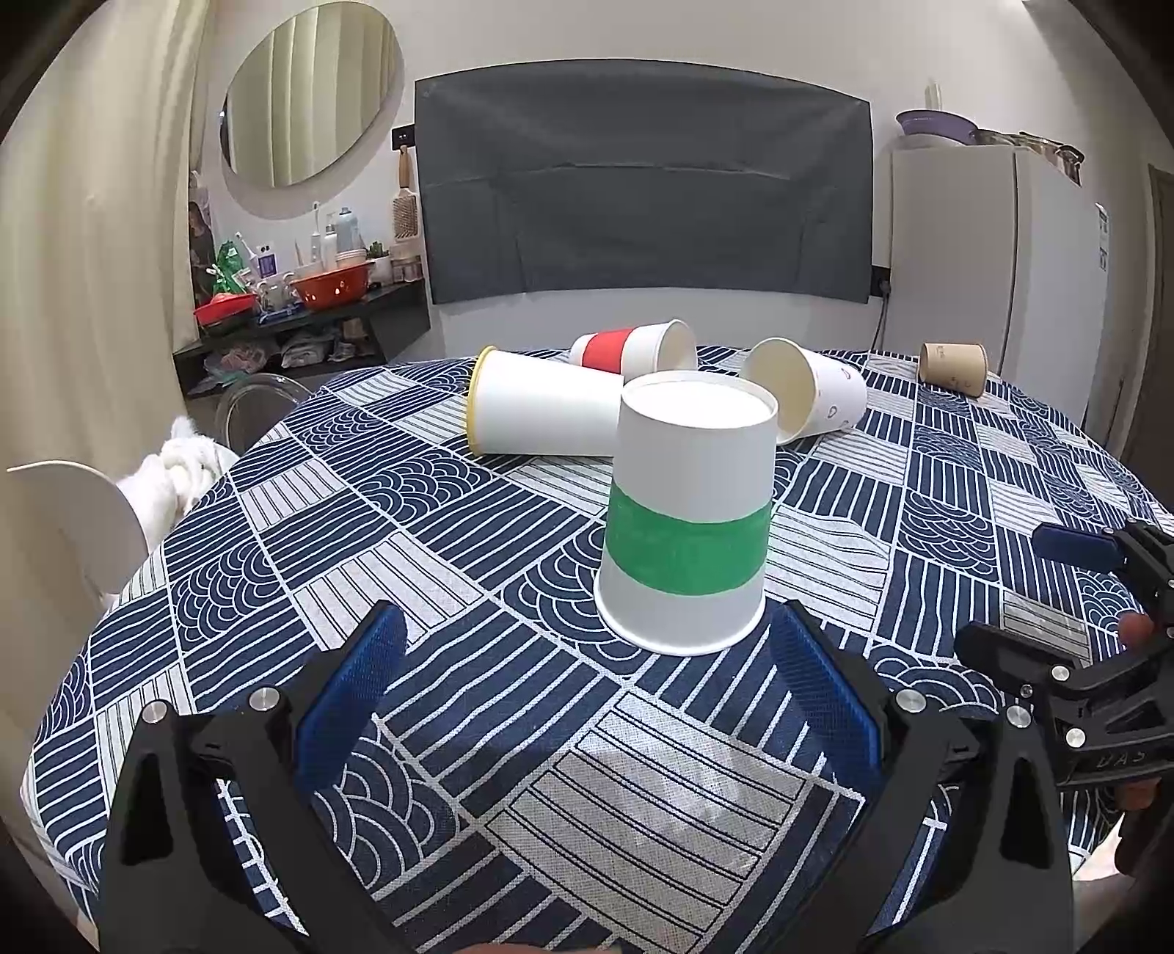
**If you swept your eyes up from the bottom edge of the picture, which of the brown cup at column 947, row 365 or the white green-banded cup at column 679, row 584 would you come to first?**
the white green-banded cup

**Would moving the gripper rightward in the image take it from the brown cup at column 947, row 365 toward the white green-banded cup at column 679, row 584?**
no

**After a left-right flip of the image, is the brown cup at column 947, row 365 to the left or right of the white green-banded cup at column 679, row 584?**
left

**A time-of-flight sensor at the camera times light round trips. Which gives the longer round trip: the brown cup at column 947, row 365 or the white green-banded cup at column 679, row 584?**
the brown cup

